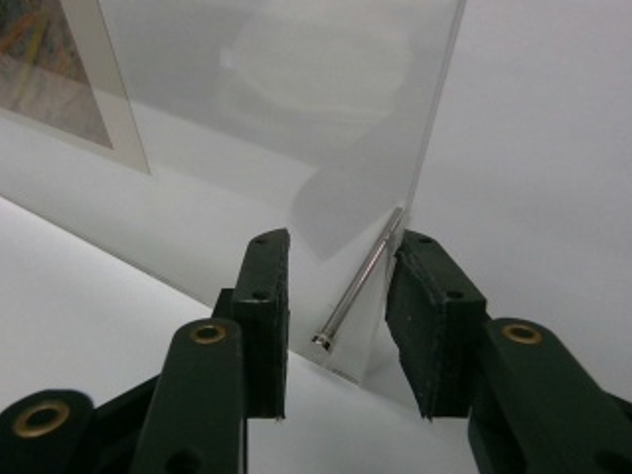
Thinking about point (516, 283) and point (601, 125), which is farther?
point (601, 125)

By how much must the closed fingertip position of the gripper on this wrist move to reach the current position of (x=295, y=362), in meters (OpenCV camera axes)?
(-0.012, 0.031, 0.017)

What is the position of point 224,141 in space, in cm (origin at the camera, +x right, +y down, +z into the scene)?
(-1.8, -1.8, 8.1)

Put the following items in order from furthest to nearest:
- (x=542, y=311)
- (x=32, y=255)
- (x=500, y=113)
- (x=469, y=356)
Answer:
1. (x=500, y=113)
2. (x=32, y=255)
3. (x=542, y=311)
4. (x=469, y=356)

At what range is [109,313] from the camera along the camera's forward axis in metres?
0.155

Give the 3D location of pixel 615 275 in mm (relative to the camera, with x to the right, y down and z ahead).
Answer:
(105, 14, 153)

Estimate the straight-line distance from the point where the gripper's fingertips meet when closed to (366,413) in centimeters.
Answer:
5.2

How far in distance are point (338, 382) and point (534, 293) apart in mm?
76

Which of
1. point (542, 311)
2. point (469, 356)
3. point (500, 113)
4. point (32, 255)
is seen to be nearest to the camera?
point (469, 356)

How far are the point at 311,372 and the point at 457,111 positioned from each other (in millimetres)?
143

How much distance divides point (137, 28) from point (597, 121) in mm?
199

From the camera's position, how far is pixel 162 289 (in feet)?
0.526

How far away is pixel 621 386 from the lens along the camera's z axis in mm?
132

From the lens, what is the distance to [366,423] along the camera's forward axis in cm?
13.0

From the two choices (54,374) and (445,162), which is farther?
(445,162)

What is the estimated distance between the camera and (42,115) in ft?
0.372

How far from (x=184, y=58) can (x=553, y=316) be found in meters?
0.138

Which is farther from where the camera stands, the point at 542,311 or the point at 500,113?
the point at 500,113

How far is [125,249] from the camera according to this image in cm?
16.4

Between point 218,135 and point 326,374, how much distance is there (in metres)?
0.078

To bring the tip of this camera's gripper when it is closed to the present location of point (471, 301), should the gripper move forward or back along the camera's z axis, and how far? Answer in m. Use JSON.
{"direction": "back", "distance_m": 0.041}

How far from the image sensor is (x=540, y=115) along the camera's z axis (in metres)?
0.199

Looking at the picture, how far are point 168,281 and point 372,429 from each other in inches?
3.61

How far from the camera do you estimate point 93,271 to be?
0.546ft

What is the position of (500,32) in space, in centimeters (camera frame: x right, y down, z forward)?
(10.1, -11.2, 23.6)

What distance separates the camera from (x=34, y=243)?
0.176 m

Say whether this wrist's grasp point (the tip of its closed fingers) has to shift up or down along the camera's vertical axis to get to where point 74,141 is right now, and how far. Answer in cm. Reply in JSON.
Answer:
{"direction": "up", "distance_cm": 3.3}
